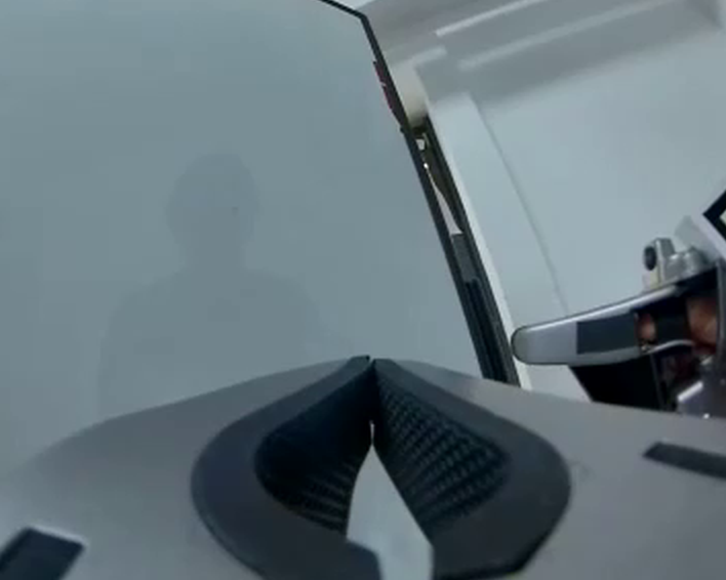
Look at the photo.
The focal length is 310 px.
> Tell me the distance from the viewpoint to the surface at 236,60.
Roughly 28.1 cm
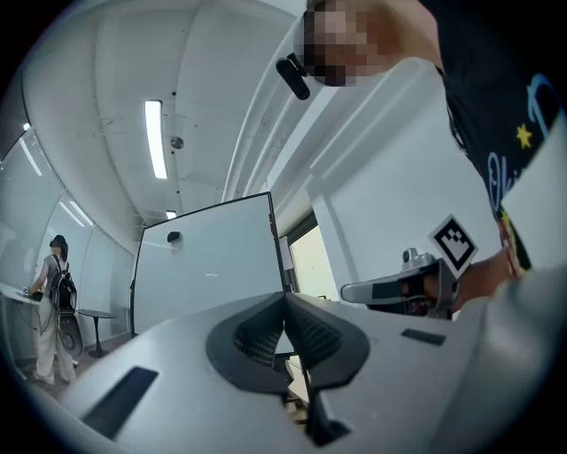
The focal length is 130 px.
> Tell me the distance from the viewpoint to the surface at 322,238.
Roughly 77.8 cm
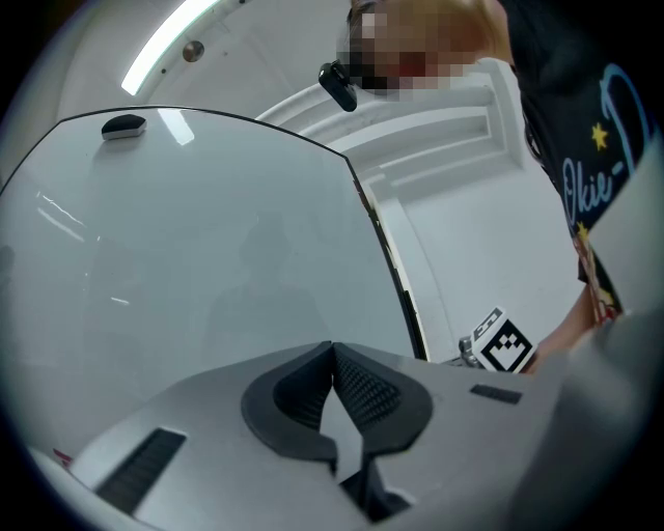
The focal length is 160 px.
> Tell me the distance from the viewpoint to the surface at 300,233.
Roughly 28.4 cm
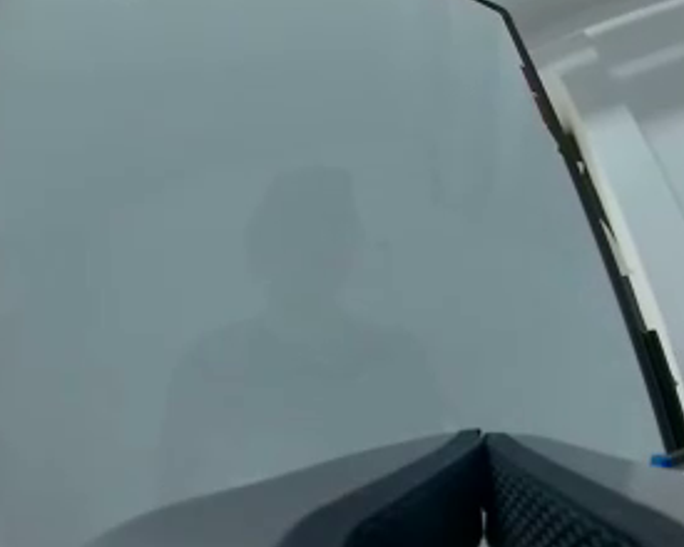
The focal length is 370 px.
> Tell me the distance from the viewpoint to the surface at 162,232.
Roughly 22.9 cm
